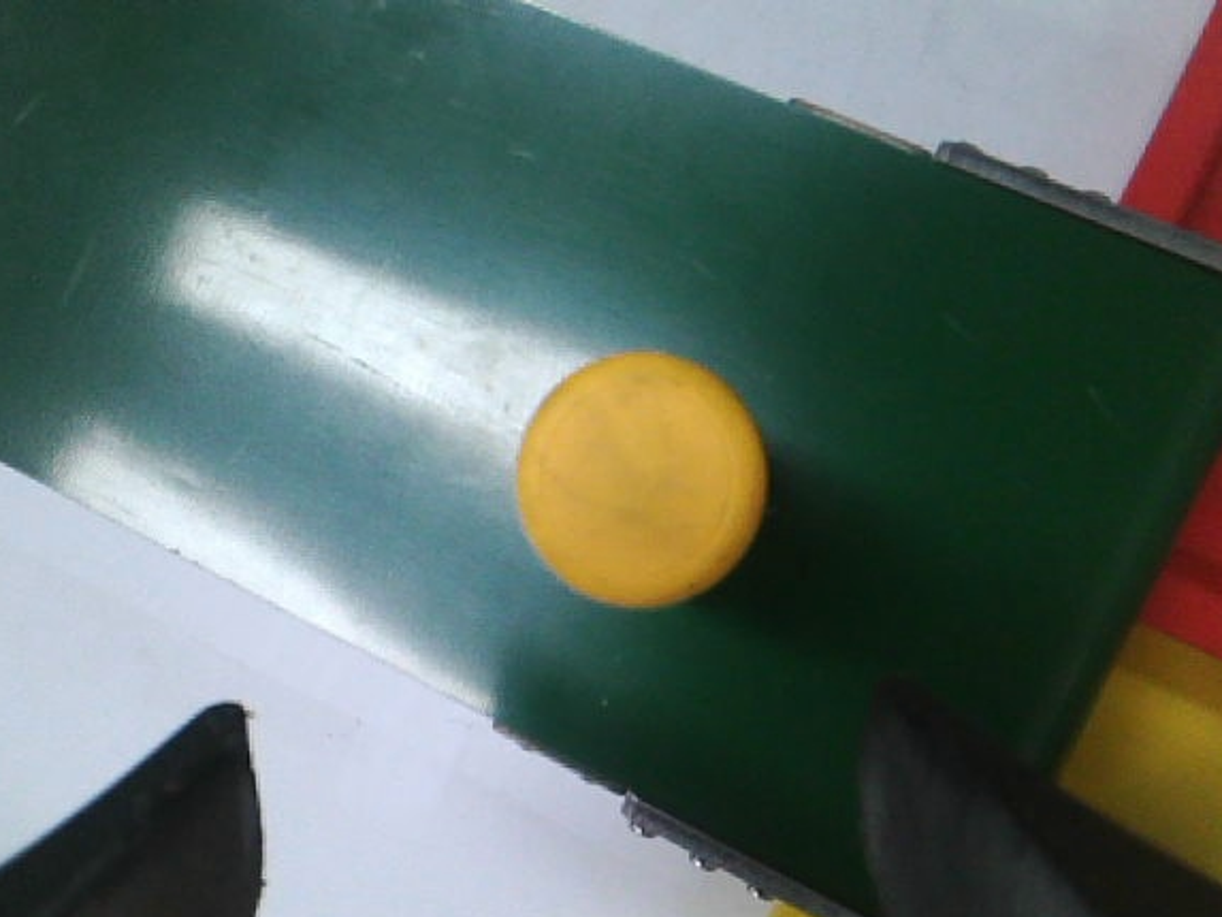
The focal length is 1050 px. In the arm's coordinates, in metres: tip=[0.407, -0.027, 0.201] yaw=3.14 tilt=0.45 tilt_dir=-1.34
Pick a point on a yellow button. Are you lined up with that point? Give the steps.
Yellow button: pixel (645, 474)
Spot straight below the gripper: (631, 673)
Gap right in the picture ≈ 0.007 m
Gap up in the picture ≈ 0.035 m
Picture right, in the arm's axes = (cos(yaw), sin(yaw)) = (cos(3.14), sin(3.14)) = (-1.000, 0.002)
Picture up, in the arm's axes = (-sin(yaw), cos(yaw)) = (-0.002, -1.000)
Move = gap right × picture right + gap up × picture up = 0.007 × (-1.000, 0.002) + 0.035 × (-0.002, -1.000) = (-0.007, -0.035) m
Target = tip + move = (0.407, -0.027) + (-0.007, -0.035) = (0.400, -0.062) m
Distance to move = √((-0.007)² + (-0.035)²) = 0.036 m
Lined up (within 0.02 m)? 0.036 ≥ 0.02, so no
